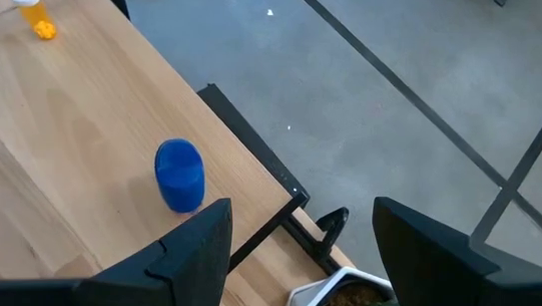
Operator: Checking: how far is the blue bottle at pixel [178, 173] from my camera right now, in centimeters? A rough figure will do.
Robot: About 27 cm
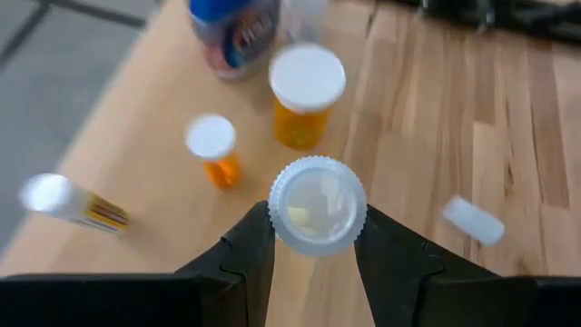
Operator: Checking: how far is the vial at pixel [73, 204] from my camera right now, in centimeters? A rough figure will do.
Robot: About 14 cm
